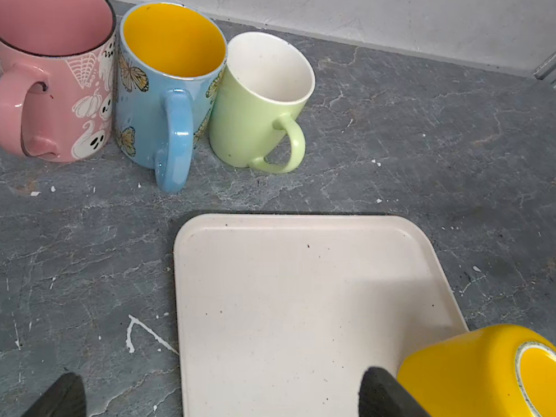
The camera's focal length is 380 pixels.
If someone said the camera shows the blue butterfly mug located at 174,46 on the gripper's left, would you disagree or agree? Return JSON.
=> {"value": "agree"}
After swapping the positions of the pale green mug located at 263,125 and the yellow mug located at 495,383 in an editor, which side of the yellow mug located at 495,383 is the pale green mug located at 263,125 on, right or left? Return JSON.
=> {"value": "right"}
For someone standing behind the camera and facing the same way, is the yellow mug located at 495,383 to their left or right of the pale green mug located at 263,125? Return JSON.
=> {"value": "right"}
